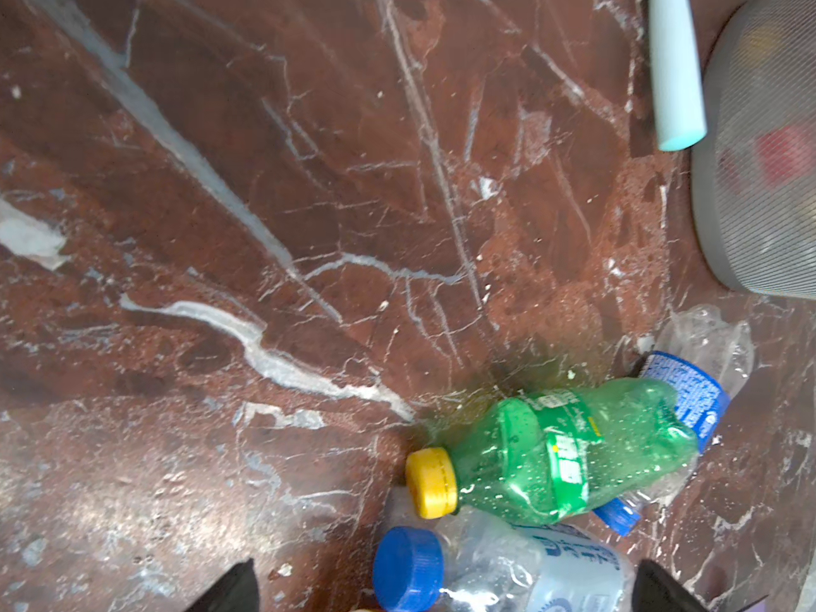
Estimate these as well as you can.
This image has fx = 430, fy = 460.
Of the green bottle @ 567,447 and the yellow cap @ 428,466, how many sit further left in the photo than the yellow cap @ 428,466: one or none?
None.

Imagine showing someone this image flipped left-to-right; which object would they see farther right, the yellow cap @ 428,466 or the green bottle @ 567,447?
The yellow cap.

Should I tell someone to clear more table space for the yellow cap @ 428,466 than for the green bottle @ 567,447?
No.

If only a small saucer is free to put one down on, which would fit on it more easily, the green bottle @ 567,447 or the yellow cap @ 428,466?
The yellow cap.

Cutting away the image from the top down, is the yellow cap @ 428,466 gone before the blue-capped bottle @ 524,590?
Yes.

